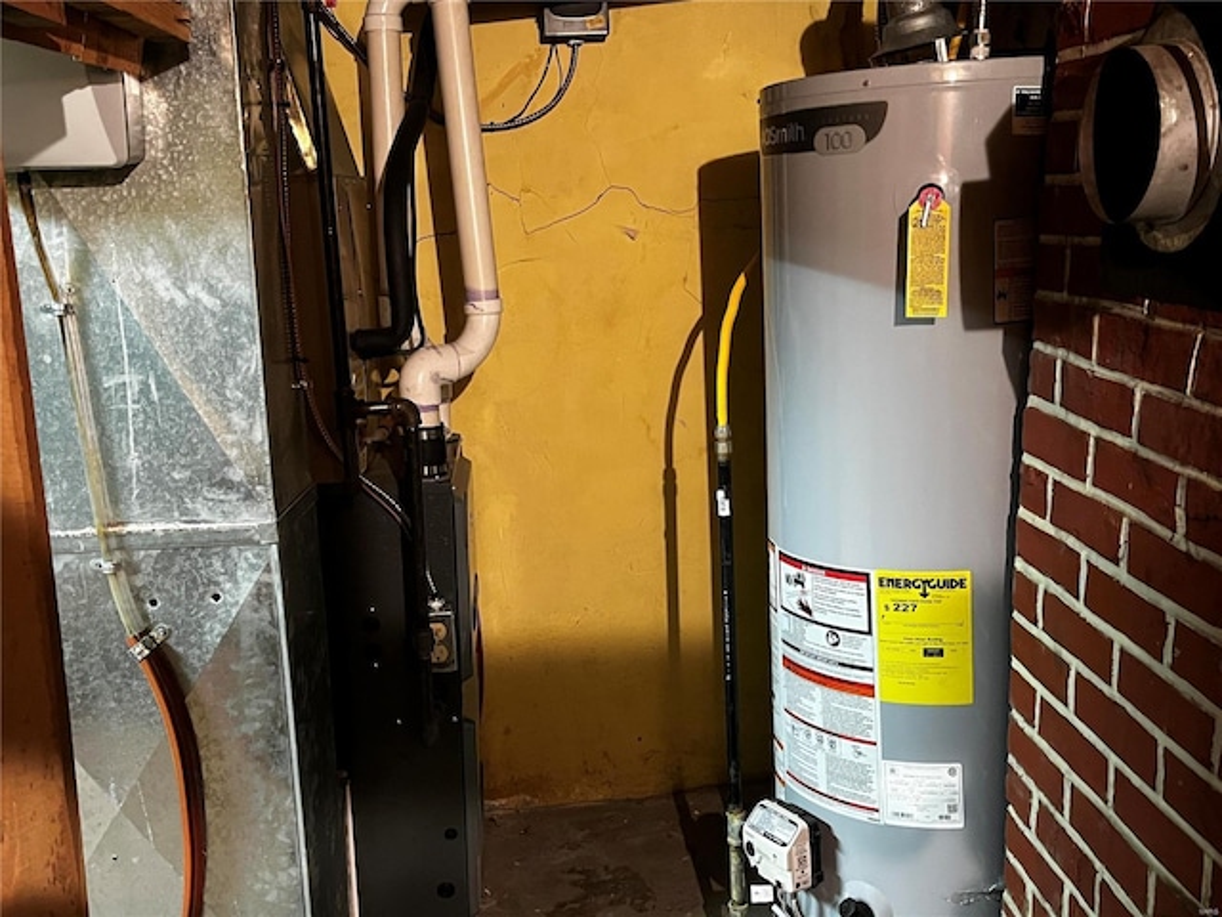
0.1 ft wide hole, the black rubber hose at column 401, row 209 pass or not
Yes or no? -> no
Need the pipe elbow at column 447, row 363's length. Report lengths in feet. -> 0.6 ft
How long is the round duct pipe at column 1154, row 136, as best you can tell? Report lengths in feet. -> 0.8 ft
From this photo, how wide is the pipe elbow at column 447, row 363? Report lengths in feet. -> 0.2 ft
